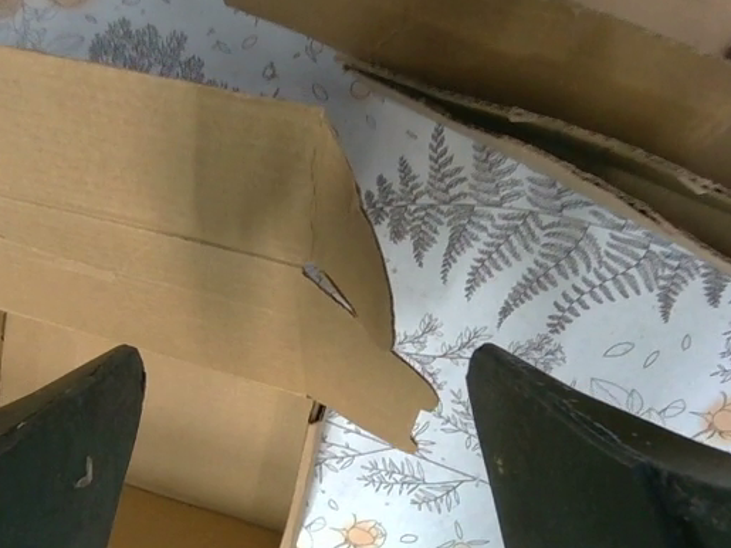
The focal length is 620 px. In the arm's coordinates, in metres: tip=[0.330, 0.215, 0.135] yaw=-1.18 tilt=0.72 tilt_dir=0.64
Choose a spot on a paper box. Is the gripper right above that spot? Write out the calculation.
Paper box: pixel (112, 205)
Going straight down, the gripper lands at: (327, 326)
Offset right in the picture ≈ -0.058 m
Offset up in the picture ≈ 0.036 m
Picture right, in the arm's axes = (cos(yaw), sin(yaw)) = (cos(-1.18), sin(-1.18)) = (0.381, -0.925)
Picture up, in the arm's axes = (-sin(yaw), cos(yaw)) = (0.925, 0.381)
Move = offset right × picture right + offset up × picture up = -0.058 × (0.381, -0.925) + 0.036 × (0.925, 0.381) = (0.011, 0.067) m
Goal = tip + move = (0.330, 0.215) + (0.011, 0.067) = (0.341, 0.282) m
Length of the move = √(0.011² + 0.067²) = 0.068 m
Lined up (within 0.02 m)? 0.068 ≥ 0.02, so no
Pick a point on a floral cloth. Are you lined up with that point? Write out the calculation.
Floral cloth: pixel (525, 271)
Going straight down, the gripper lands at: (327, 326)
Offset right in the picture ≈ 0.066 m
Offset up in the picture ≈ 0.001 m
Picture right, in the arm's axes = (cos(yaw), sin(yaw)) = (cos(-1.18), sin(-1.18)) = (0.381, -0.925)
Picture up, in the arm's axes = (-sin(yaw), cos(yaw)) = (0.925, 0.381)
Move = offset right × picture right + offset up × picture up = 0.066 × (0.381, -0.925) + 0.001 × (0.925, 0.381) = (0.026, -0.061) m
Goal = tip + move = (0.330, 0.215) + (0.026, -0.061) = (0.356, 0.154) m
Length of the move = √(0.026² + (-0.061)²) = 0.066 m
Lined up (within 0.02 m)? 0.066 ≥ 0.02, so no
